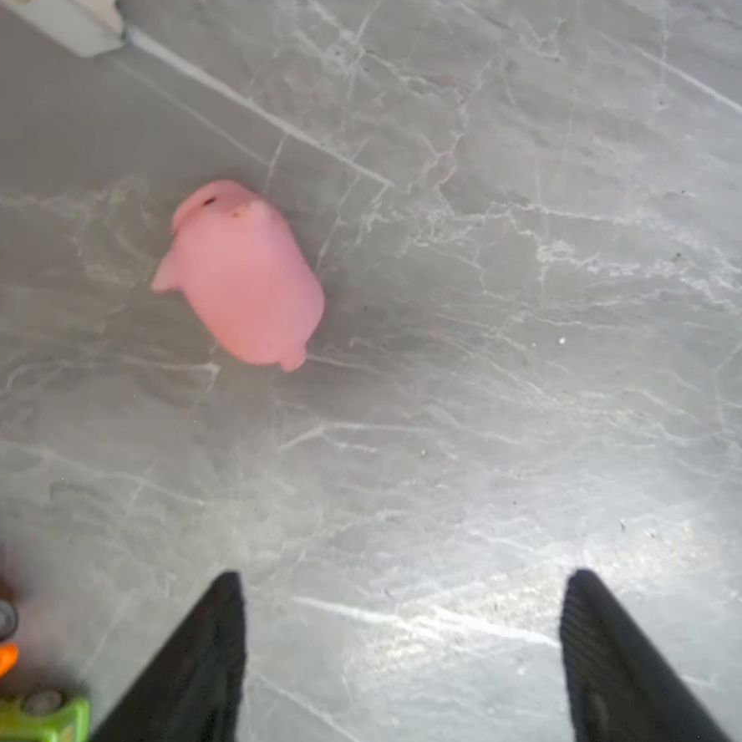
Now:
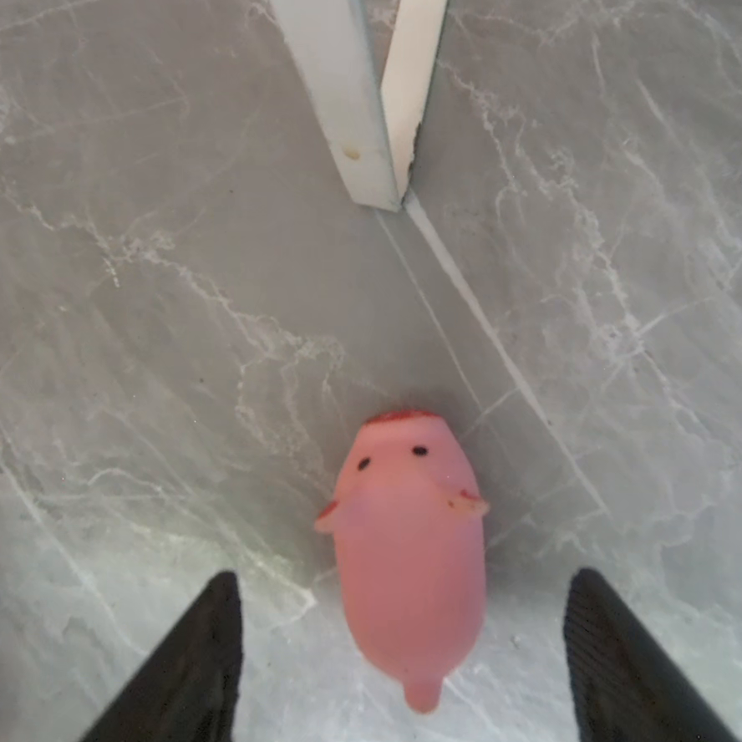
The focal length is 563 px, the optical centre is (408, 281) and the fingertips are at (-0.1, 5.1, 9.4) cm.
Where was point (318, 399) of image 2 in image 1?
[145, 227]
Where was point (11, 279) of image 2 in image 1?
out of view
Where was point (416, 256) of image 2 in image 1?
[160, 76]
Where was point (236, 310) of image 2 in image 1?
[45, 199]
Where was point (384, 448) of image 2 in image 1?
[187, 213]
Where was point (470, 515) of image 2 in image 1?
[275, 228]
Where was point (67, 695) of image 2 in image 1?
[78, 534]
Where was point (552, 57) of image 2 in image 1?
out of view
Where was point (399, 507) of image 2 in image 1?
[217, 246]
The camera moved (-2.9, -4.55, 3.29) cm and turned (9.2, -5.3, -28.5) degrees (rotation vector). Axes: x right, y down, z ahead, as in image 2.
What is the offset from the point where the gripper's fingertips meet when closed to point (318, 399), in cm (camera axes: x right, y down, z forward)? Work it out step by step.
Same point in image 1: (145, 227)
Lens distortion: small
Corrected for the turn = (145, 227) rotated by (-9.2, 5.3, 28.5) degrees = (241, 214)
Shift in y = 214 - 399 = -185 px
Pixels from centre = 214 - 281 = -67 px
Depth = (focal length * move down - pixels from centre * move ahead) / shift = (563 * (-4.55) - (-67) * 3.29) / (-185) = (-2561.65 - (-220.43)) / (-185) = -2341.22 / (-185) = 12.7 cm
Right of the camera = (x - centre x) * depth / focal length = (318 - 408) * 12.7 / 563 = -2.0 cm
Down from the camera = (y - centre y) * depth / focal length = (399 - 281) * 12.7 / 563 = 2.7 cm
From the fingertips = (right, down, depth) - fingertips = (-2.0, 2.7, 12.7) - (-0.1, 5.1, 9.4) = (-1.9, -2.4, 3.3) cm
Between the fingers? no
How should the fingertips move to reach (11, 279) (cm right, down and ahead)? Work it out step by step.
Same point in image 1: out of view, so can't triangulate
Depth by eye ~ 14.3 cm
Right of the camera = (x - centre x) * depth / focal length = (11 - 408) * 14.3 / 563 = -10.1 cm
Down from the camera = (y - centre y) * depth / focal length = (279 - 281) * 14.3 / 563 = -0.1 cm
From the fingertips = (right, down, depth) - fingertips = (-10.1, -0.1, 14.3) - (-0.1, 5.1, 9.4) = (-10.0, -5.2, 4.9) cm
Between the fingers? no
